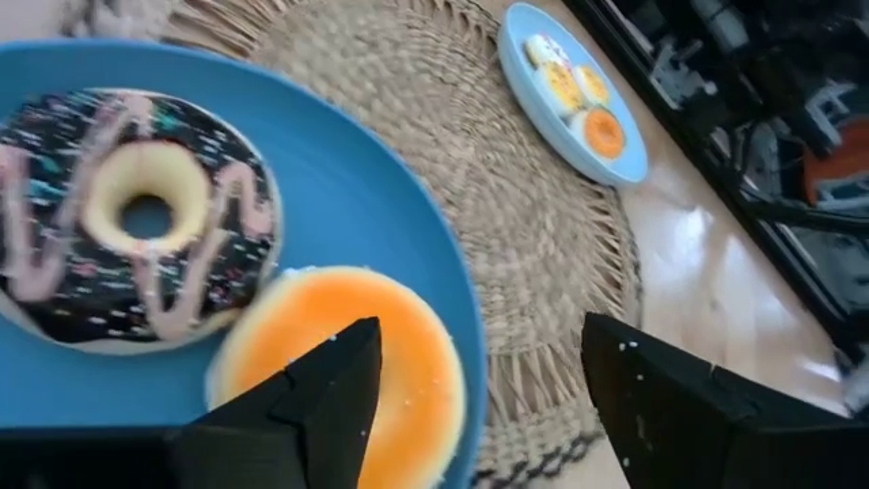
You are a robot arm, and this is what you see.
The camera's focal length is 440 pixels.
### 0.065 m forward along the gripper axis — would that still leave it short of the chocolate donut at x=136, y=216? Return JSON.
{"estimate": false}

### What lateral offset do the fingertips have to make up to be aligned with the chocolate donut at x=136, y=216 in m? Return JSON. Count right as positive.
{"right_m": -0.105}

### How far ahead of the fingertips, in the direction they point, is the orange donut at x=413, y=372 in m? Return JSON.
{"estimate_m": 0.026}

